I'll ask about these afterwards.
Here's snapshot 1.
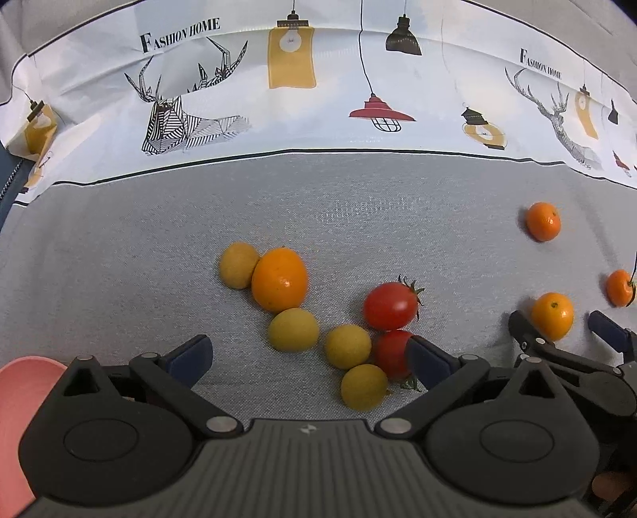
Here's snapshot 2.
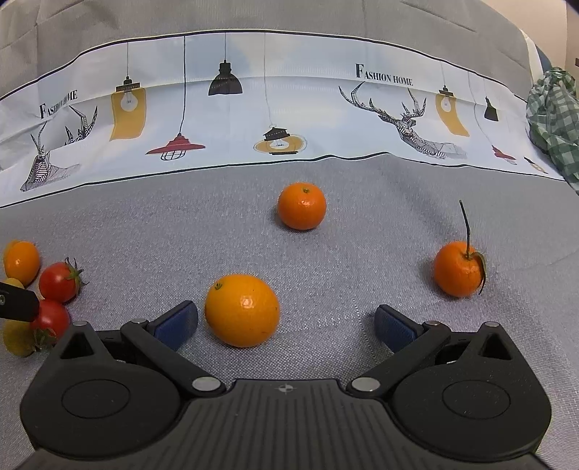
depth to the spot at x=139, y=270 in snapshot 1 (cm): 20.2
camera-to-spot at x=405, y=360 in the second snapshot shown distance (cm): 6.6
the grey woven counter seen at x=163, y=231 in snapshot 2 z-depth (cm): 20.3
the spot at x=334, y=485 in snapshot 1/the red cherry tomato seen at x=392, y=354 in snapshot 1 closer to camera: spot at x=334, y=485 in snapshot 1
